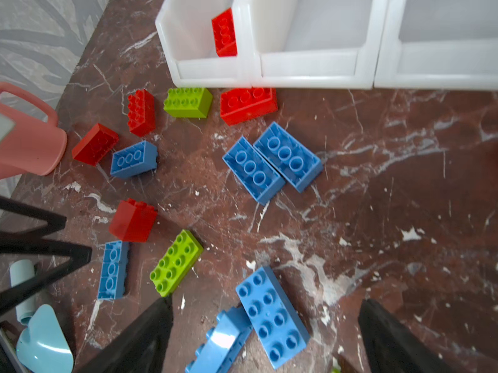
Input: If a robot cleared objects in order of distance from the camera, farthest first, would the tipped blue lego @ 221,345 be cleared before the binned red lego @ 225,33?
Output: no
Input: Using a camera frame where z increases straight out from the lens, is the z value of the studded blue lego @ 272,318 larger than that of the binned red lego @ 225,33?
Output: no
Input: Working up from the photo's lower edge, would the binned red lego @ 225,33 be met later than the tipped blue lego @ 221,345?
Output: yes
